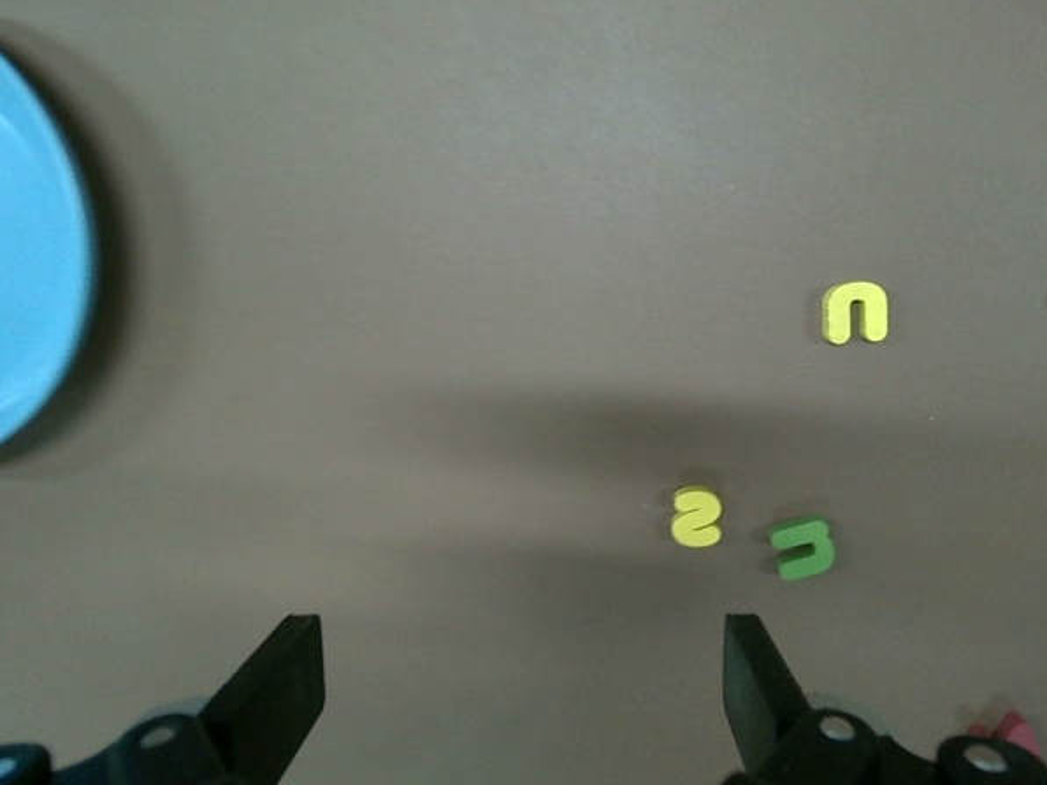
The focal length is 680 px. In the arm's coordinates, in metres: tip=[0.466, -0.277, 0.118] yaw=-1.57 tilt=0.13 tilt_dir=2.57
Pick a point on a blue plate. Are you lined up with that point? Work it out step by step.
Blue plate: at (44, 209)
Where the gripper would land: (564, 458)
Error right in the image ≈ -0.213 m
Error up in the image ≈ 0.109 m
Image right, in the arm's axes = (cos(yaw), sin(yaw)) = (cos(-1.57), sin(-1.57)) = (0.001, -1.000)
Image up, in the arm's axes = (-sin(yaw), cos(yaw)) = (1.000, 0.001)
Move = error right * image right + error up * image up = -0.213 * (0.001, -1.000) + 0.109 * (1.000, 0.001) = (0.109, 0.213) m
New position = tip + move = (0.466, -0.277) + (0.109, 0.213) = (0.575, -0.064) m
Length of the move = sqrt(0.109^2 + 0.213^2) = 0.239 m
Lined up (within 0.02 m)? 0.239 >= 0.02, so no
